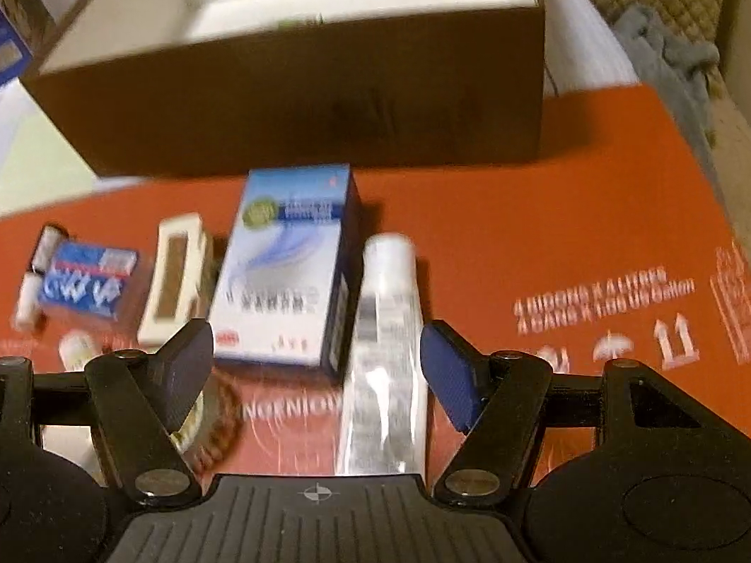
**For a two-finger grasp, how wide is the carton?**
7.2 centimetres.

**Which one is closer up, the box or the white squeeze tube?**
The white squeeze tube.

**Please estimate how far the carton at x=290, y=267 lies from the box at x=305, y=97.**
9.9 centimetres.

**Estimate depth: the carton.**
27.3 centimetres.

